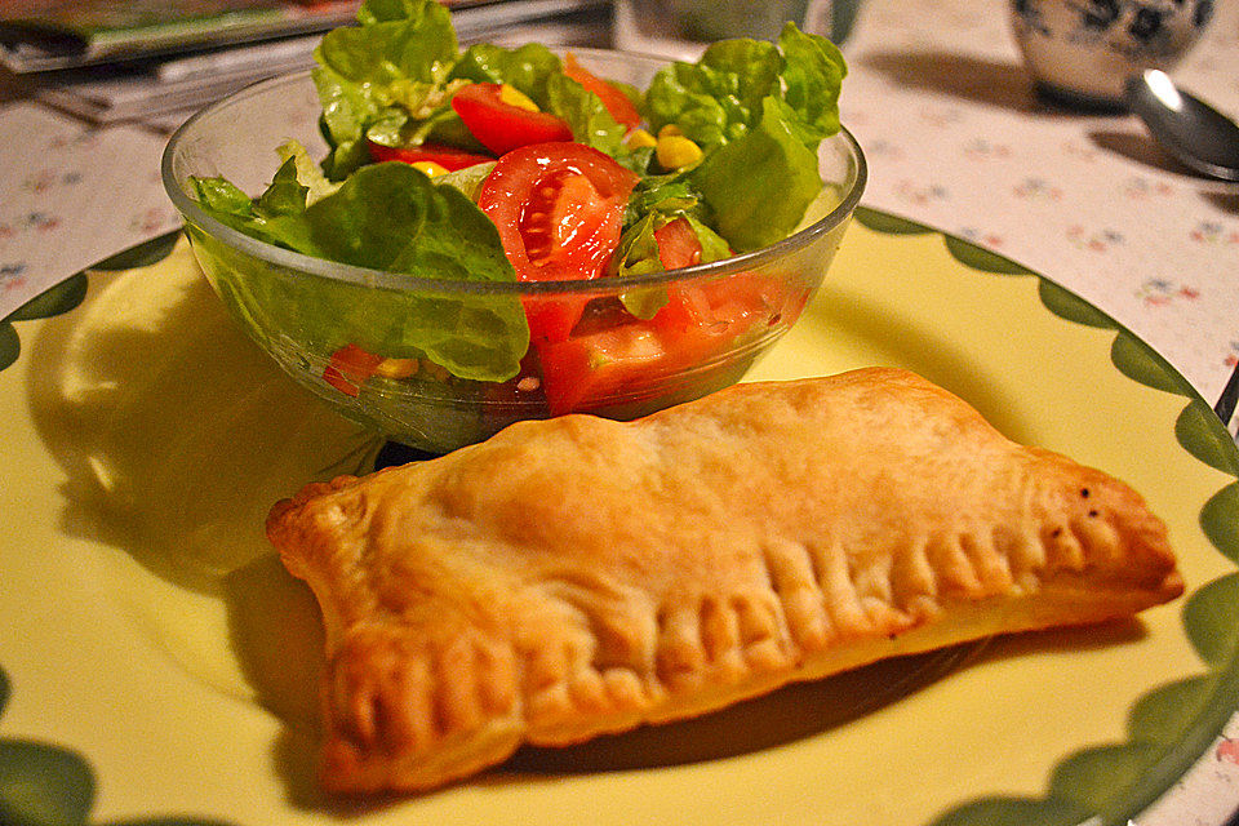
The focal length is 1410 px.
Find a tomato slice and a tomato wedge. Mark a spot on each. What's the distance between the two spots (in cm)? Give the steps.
Tomato slice: pixel (558, 222), depth ≈ 28.9 cm
Tomato wedge: pixel (665, 332), depth ≈ 27.8 cm
Gap across the image ≈ 3.2 cm
Depth gap = 28.9 - 27.8 = 1.1 cm
Straight-line distance = √(gap across the image² + depth gap²) = √(3.2² + 1.1²) = 3.4 cm
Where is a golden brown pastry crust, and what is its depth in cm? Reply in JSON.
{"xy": [687, 568], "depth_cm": 23.2}
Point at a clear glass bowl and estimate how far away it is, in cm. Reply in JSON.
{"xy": [431, 390], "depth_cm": 27.9}
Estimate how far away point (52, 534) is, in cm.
26.4
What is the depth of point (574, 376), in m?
0.28
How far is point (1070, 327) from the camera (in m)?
0.32
